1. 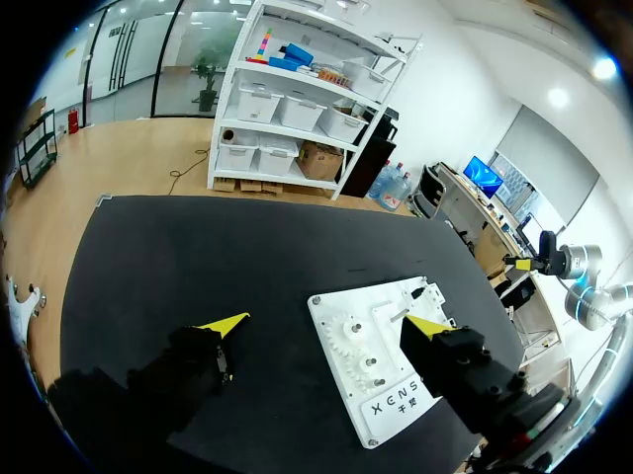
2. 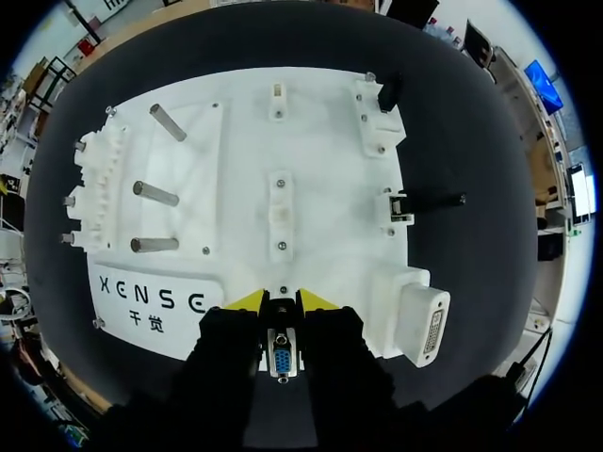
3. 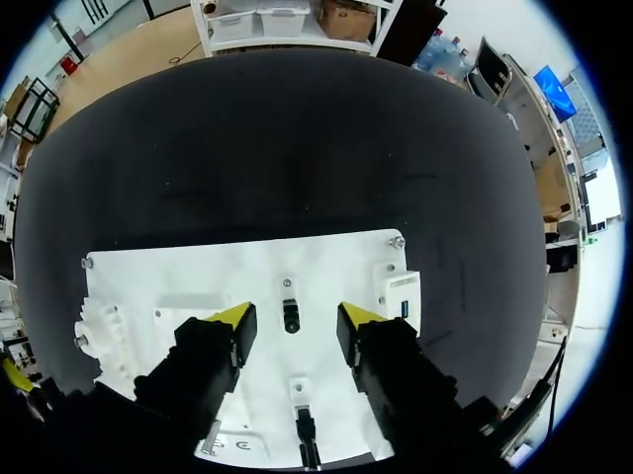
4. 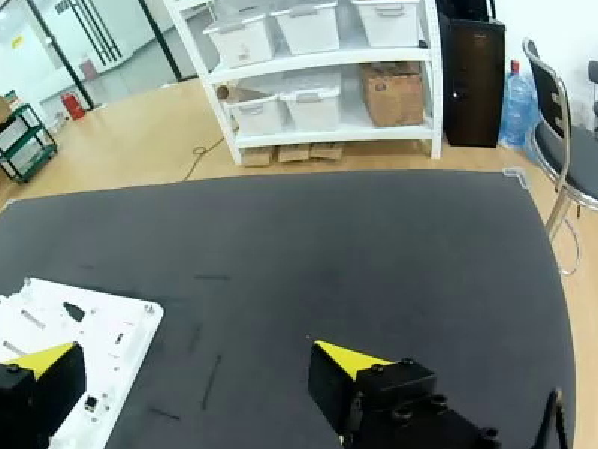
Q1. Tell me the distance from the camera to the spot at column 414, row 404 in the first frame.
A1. 9.0 inches

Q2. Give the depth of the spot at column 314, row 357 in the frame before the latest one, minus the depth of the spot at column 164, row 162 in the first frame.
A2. -44.2 inches

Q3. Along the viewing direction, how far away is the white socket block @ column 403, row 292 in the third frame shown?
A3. 4.9 inches

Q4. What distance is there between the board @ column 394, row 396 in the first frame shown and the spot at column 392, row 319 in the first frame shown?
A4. 5.2 inches

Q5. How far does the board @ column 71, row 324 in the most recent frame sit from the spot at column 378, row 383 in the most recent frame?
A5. 15.9 inches

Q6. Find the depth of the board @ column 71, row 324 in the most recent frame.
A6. 12.5 inches

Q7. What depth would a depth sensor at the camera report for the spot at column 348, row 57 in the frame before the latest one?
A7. 7.1 inches

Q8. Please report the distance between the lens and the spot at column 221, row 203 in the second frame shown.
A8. 5.1 inches

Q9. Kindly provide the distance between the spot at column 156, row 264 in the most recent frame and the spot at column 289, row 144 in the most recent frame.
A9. 54.4 inches

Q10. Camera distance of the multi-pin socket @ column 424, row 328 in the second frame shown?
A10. 2.8 inches

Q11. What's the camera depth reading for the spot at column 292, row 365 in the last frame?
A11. 10.5 inches

